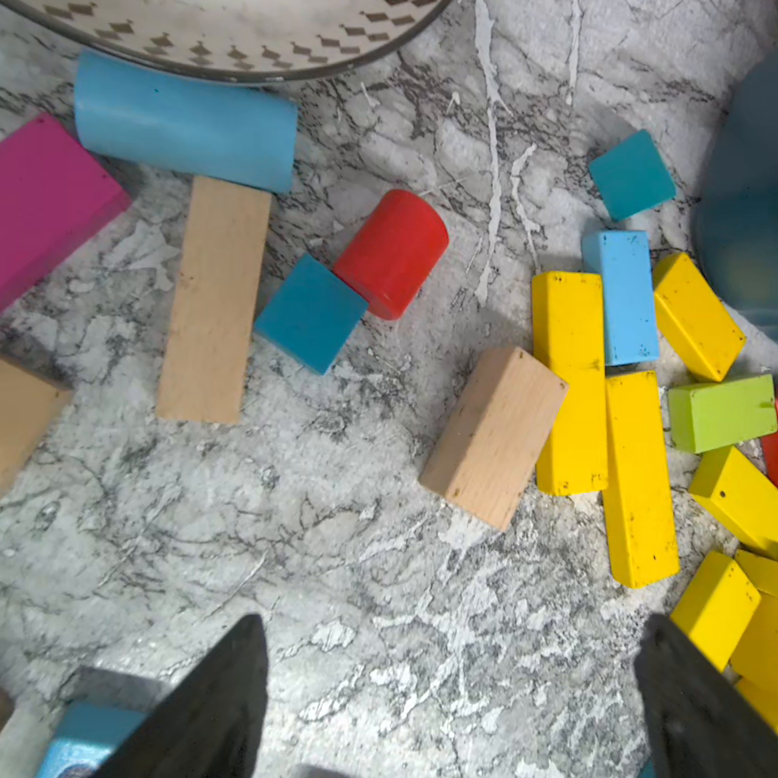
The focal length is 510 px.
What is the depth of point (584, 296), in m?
0.219
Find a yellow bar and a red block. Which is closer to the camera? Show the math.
Yellow bar: pixel (573, 467), depth ≈ 21.4 cm
Red block: pixel (386, 262), depth ≈ 17.4 cm
Comparison: 17.4 < 21.4
Closer: red block
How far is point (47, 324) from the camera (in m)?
0.157
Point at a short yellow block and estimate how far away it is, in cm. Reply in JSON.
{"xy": [638, 492], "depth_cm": 22.7}
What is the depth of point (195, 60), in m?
0.145
